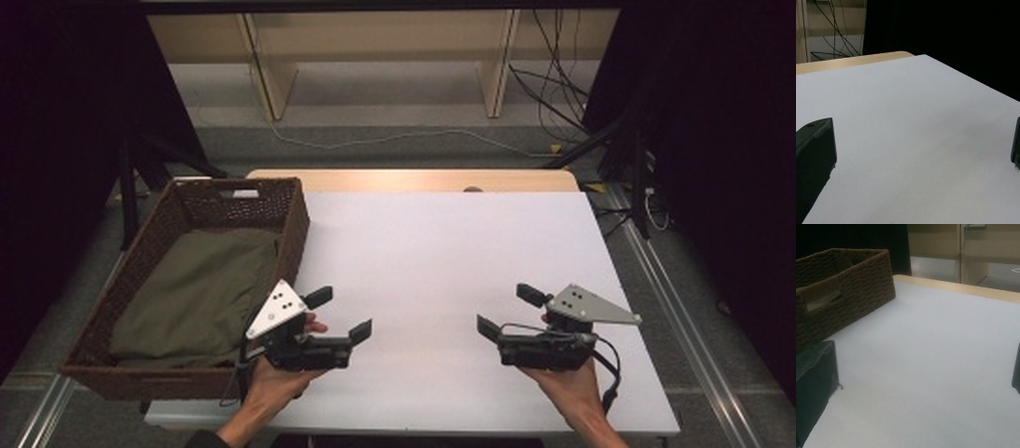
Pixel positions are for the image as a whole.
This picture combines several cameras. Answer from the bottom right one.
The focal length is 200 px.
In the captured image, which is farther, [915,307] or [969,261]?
[969,261]

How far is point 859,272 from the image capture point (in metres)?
0.438

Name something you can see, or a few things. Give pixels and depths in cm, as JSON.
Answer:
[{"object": "basket", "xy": [824, 294], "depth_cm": 39.5}]

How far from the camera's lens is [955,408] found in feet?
0.842

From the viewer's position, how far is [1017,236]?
144.5 cm

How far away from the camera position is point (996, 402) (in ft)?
0.837

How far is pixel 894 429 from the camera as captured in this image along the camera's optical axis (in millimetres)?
245

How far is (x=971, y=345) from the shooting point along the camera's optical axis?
351 millimetres

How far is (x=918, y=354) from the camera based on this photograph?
1.149 ft

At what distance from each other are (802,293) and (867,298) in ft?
0.497

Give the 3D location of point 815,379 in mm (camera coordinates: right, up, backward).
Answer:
(-34, -16, -74)

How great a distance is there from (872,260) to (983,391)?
35.4 centimetres

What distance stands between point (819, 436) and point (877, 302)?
33.1 cm

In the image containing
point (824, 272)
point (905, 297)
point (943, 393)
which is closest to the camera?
point (943, 393)

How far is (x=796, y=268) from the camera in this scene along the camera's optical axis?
0.574 m

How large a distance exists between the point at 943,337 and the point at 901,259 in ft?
4.383

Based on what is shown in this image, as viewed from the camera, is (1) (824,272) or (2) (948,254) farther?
(2) (948,254)

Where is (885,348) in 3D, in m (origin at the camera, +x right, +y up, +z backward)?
(-0.041, -0.023, -0.376)
